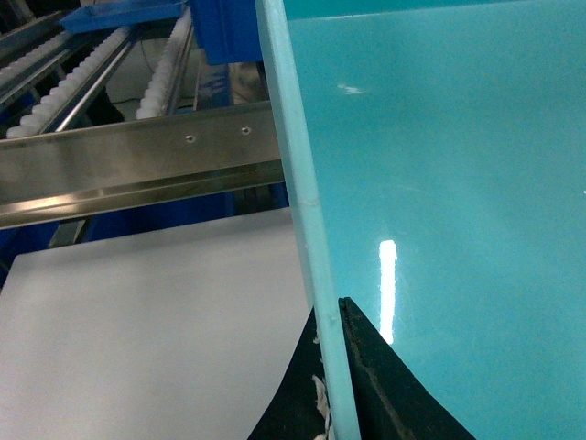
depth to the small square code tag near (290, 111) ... not in the image
steel shelf rail in frame ... yes
